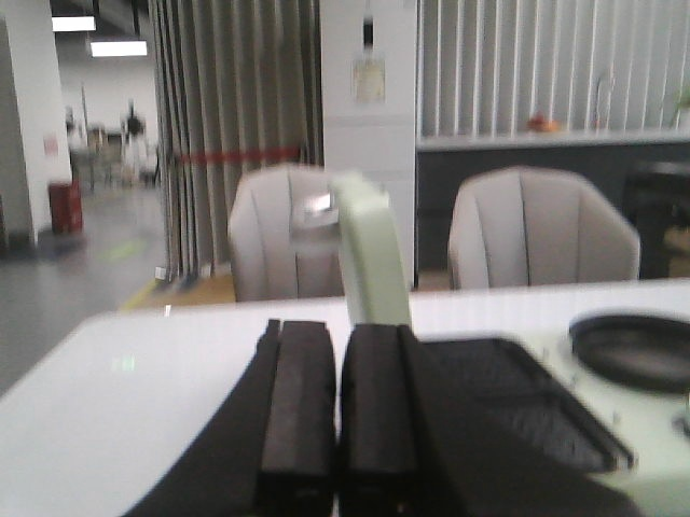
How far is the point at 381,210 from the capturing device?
0.329 meters

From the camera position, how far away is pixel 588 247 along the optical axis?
1356 millimetres

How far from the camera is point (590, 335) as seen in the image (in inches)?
22.61

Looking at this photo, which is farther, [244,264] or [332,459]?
[244,264]

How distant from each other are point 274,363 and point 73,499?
0.451 metres

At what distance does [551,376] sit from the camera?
49.2 centimetres

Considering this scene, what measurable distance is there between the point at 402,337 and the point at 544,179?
143.4 cm

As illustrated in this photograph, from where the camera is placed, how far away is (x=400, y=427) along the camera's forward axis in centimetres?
8.4

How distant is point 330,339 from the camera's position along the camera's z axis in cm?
10.6

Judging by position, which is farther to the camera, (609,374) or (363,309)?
(609,374)

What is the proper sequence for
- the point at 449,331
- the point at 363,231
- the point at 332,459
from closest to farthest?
the point at 332,459, the point at 363,231, the point at 449,331

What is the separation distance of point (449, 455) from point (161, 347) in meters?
0.746

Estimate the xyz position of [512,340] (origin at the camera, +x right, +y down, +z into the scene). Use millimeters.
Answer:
(181, 115, 575)

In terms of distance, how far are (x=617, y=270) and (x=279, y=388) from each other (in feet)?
4.571

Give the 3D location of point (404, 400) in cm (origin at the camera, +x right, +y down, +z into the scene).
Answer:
(1.0, 2.8, 9.0)

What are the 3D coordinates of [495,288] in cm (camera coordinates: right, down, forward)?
(39.3, 14.1, 139.1)

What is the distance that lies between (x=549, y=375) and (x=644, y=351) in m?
0.135

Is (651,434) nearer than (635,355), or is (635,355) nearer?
(651,434)

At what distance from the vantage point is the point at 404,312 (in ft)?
1.074

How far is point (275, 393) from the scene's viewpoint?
0.088 m

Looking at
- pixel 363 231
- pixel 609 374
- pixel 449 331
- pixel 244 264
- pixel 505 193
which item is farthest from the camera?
pixel 244 264

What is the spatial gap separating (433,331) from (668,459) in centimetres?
40.8

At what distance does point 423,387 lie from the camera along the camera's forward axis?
0.285 feet
